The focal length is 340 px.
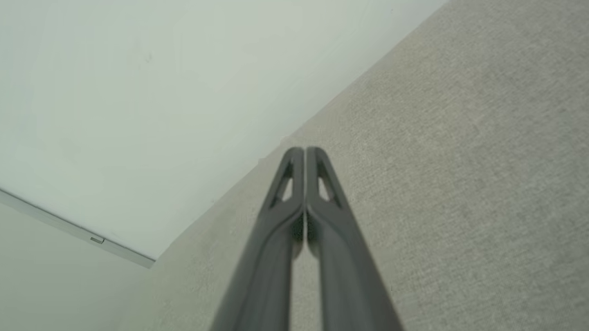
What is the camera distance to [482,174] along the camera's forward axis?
210 mm

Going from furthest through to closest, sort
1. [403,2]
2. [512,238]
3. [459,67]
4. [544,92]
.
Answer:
[403,2] > [459,67] > [544,92] > [512,238]

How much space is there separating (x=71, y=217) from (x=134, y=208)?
0.788 ft

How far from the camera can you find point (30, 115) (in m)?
0.793

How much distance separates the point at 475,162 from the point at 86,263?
1.162m

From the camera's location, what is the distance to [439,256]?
0.205 metres

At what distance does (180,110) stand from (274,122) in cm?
20.8

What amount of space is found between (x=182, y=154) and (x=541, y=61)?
29.53 inches

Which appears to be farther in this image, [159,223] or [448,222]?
[159,223]

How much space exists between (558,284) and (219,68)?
0.630 m

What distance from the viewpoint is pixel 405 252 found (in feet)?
0.735

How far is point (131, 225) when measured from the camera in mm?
1045

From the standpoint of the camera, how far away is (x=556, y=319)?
15.0cm

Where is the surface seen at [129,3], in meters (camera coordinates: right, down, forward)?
(-0.305, -0.299, 0.596)

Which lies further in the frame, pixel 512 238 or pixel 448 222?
pixel 448 222

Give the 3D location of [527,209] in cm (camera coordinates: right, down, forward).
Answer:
(12.5, 2.3, 17.9)

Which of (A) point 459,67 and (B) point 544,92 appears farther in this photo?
(A) point 459,67

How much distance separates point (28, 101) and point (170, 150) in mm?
342

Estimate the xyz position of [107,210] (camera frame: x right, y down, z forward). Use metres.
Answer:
(-0.550, 0.130, 1.005)

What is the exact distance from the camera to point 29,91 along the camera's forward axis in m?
0.748

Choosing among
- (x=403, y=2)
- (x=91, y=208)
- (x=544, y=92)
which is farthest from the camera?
(x=91, y=208)

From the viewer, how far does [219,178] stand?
2.841 feet

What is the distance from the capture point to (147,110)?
0.749 meters
